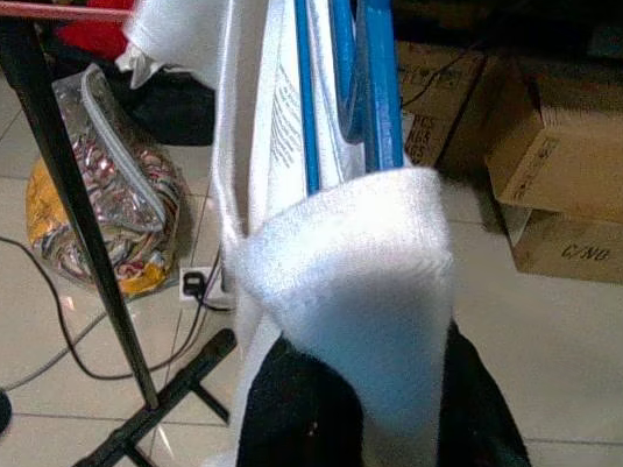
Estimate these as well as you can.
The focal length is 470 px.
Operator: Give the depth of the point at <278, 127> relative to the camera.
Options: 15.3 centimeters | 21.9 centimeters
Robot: 15.3 centimeters
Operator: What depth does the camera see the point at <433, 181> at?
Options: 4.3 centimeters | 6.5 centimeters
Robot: 6.5 centimeters
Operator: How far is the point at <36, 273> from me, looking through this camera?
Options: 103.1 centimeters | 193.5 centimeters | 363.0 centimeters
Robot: 103.1 centimeters
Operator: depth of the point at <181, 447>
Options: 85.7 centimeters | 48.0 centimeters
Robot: 85.7 centimeters
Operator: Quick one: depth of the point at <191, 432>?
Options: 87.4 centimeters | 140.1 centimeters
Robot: 87.4 centimeters
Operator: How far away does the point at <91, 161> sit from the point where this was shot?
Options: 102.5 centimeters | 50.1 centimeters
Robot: 102.5 centimeters
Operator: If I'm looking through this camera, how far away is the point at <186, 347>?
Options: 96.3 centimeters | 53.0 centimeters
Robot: 96.3 centimeters
